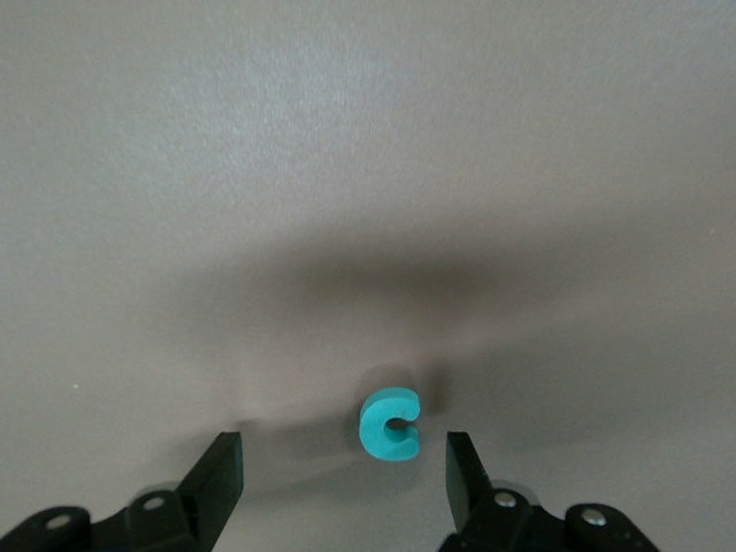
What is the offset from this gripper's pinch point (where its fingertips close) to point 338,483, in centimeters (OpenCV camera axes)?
(-0.2, 1.4, 0.2)

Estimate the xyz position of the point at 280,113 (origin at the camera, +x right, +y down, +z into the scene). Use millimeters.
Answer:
(-29, -54, 142)

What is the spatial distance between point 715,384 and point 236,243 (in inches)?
7.16

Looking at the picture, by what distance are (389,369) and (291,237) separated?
2.27 inches

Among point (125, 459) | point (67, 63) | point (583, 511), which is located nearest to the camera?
point (583, 511)

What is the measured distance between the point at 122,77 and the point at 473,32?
111 millimetres

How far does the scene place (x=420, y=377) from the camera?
160 millimetres

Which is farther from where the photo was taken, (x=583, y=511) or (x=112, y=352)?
(x=112, y=352)

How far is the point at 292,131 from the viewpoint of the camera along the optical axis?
143 millimetres

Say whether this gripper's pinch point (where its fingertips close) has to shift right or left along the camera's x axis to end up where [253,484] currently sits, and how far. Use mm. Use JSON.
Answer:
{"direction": "left", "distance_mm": 34}

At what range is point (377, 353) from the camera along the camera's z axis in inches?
6.20

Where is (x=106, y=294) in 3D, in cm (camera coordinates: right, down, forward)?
(-9.0, 0.5, 15.0)

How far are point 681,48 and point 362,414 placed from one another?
160 mm

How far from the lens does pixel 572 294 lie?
156mm

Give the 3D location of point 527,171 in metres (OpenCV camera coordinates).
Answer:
(0.052, -0.036, 0.148)

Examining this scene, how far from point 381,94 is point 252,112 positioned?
41 mm

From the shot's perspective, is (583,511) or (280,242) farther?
(280,242)

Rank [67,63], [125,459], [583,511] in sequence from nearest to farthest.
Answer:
[583,511] < [67,63] < [125,459]

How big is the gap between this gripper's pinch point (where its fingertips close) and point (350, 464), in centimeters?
0.6

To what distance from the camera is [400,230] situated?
150mm

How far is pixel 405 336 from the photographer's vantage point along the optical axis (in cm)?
15.7

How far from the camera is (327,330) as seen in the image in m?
0.155

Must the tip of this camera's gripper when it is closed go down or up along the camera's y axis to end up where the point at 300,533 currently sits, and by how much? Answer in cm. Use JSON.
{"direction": "down", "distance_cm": 3.4}

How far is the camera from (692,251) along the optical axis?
0.509 ft

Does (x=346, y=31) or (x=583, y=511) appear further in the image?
(x=346, y=31)

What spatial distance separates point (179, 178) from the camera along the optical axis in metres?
0.144

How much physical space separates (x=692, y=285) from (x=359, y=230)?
12.0 cm
